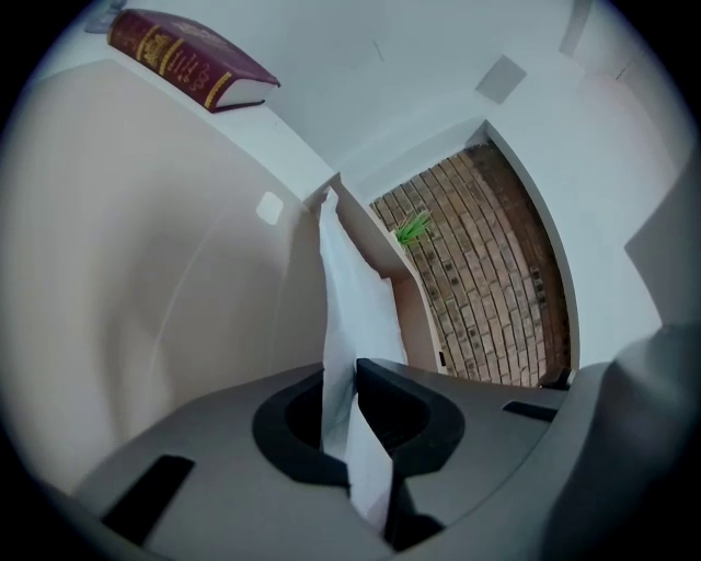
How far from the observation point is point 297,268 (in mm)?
127

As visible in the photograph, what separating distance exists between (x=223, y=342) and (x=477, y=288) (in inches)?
35.43

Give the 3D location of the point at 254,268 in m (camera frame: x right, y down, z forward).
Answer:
(-0.061, -0.007, 0.095)

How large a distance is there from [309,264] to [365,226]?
73 millimetres

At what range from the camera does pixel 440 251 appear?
0.741m

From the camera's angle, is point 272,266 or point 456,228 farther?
point 456,228

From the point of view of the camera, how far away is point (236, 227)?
0.092 meters

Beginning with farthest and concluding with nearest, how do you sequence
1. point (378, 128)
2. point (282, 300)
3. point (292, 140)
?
1. point (378, 128)
2. point (292, 140)
3. point (282, 300)

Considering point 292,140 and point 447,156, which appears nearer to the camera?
point 292,140

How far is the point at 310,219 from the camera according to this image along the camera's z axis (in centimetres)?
16.9

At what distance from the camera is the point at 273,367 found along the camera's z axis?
8.2 cm

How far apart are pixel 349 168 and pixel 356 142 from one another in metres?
0.114

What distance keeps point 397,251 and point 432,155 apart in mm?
766

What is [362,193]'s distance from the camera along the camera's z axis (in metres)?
0.775

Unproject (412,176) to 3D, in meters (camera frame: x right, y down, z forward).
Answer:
(0.316, -0.535, 0.750)

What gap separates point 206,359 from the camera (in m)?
0.055

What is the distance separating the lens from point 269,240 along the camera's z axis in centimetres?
11.4
